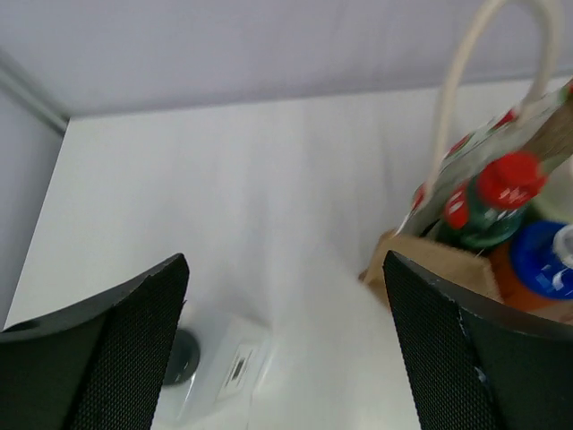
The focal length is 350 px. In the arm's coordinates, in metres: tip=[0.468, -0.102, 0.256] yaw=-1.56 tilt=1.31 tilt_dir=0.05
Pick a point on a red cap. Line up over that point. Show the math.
Red cap: at (512, 179)
Where the gripper would land: (321, 326)
Error right in the picture ≈ 0.121 m
Error up in the picture ≈ 0.051 m
Picture right, in the arm's axes = (cos(yaw), sin(yaw)) = (cos(-1.56), sin(-1.56)) = (0.011, -1.000)
Picture up, in the arm's axes = (-sin(yaw), cos(yaw)) = (1.000, 0.011)
Move = error right × picture right + error up × picture up = 0.121 × (0.011, -1.000) + 0.051 × (1.000, 0.011) = (0.052, -0.120) m
Goal = tip + move = (0.468, -0.102) + (0.052, -0.120) = (0.520, -0.222) m
Distance to move = √(0.052² + (-0.120)²) = 0.131 m
Lined up before moving (within 0.02 m)? 0.131 ≥ 0.02, so no
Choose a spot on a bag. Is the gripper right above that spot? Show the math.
Bag: at (535, 120)
Where the gripper would land: (321, 326)
Error right in the picture ≈ 0.188 m
Error up in the picture ≈ 0.139 m
Picture right, in the arm's axes = (cos(yaw), sin(yaw)) = (cos(-1.56), sin(-1.56)) = (0.011, -1.000)
Picture up, in the arm's axes = (-sin(yaw), cos(yaw)) = (1.000, 0.011)
Move = error right × picture right + error up × picture up = 0.188 × (0.011, -1.000) + 0.139 × (1.000, 0.011) = (0.141, -0.186) m
Goal = tip + move = (0.468, -0.102) + (0.141, -0.186) = (0.609, -0.288) m
Distance to move = √(0.141² + (-0.186)²) = 0.233 m
Lined up (within 0.02 m)? 0.233 ≥ 0.02, so no
